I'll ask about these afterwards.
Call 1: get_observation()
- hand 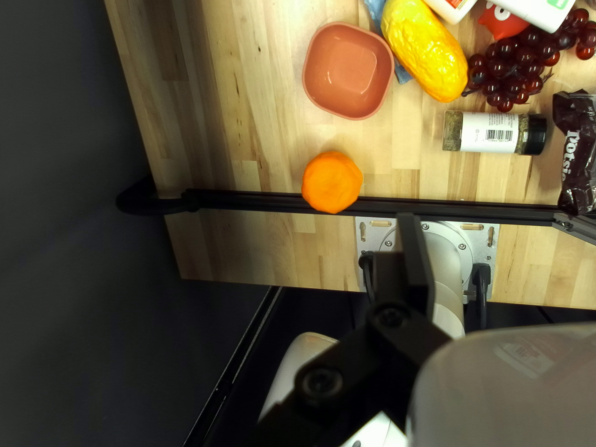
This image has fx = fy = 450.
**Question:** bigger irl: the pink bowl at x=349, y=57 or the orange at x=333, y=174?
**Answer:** pink bowl

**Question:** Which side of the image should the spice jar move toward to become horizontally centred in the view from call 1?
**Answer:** left

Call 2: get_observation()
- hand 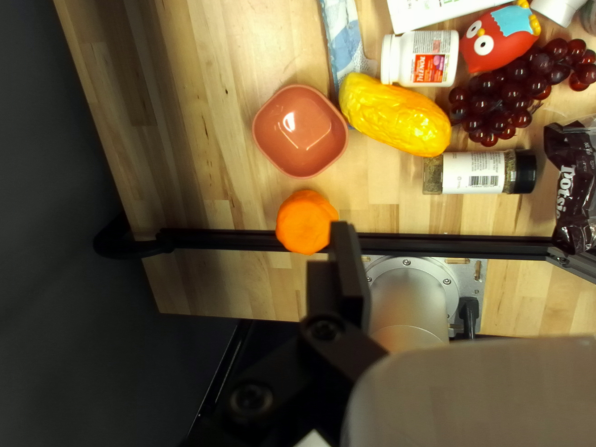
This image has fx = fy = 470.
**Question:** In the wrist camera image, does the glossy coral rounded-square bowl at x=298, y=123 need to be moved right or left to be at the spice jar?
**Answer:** right

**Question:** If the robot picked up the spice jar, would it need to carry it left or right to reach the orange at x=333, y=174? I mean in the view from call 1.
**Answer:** left

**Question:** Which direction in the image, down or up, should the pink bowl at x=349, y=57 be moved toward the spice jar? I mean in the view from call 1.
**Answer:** down

